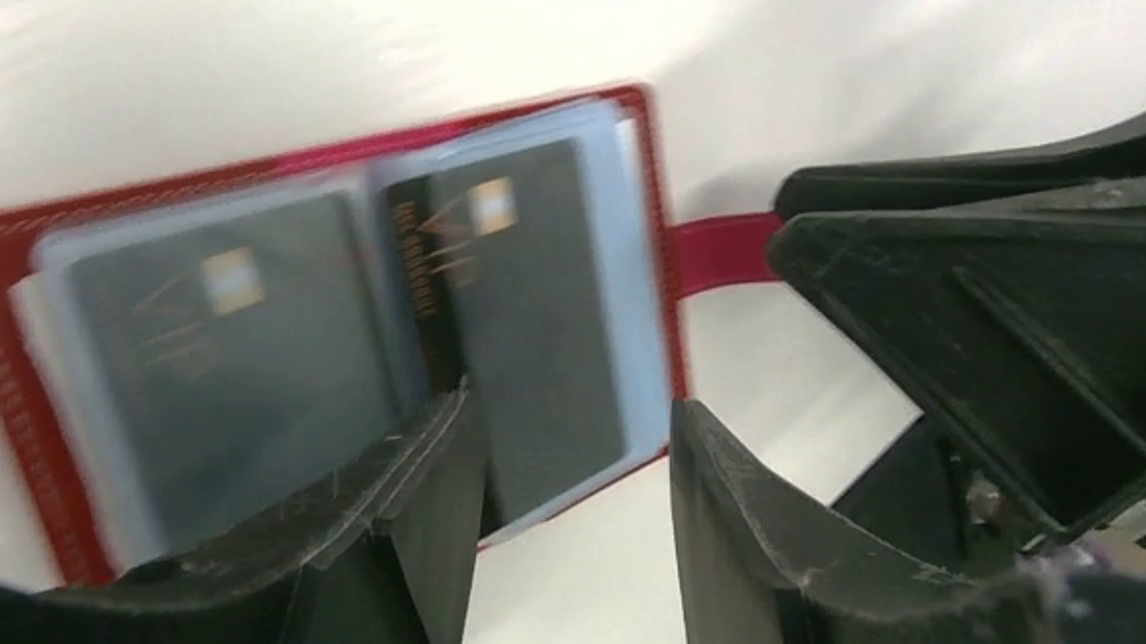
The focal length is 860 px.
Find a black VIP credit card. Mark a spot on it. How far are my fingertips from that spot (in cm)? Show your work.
Where the fingertips would meet: pixel (573, 411), depth ≈ 14.9 cm
Black VIP credit card: pixel (224, 307), depth ≈ 16.0 cm
Ahead = object depth - fingertip depth = 16.0 - 14.9 = 1.1 cm
Right of the fingertips ≈ -6.6 cm
Down from the fingertips ≈ -1.8 cm
Total distance = √(ahead² + right² + down²) = √(1.1² + (-6.6)² + (-1.8)²) = 6.9 cm
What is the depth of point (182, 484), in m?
0.160
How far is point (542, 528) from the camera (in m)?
0.226
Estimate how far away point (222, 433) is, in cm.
16.3
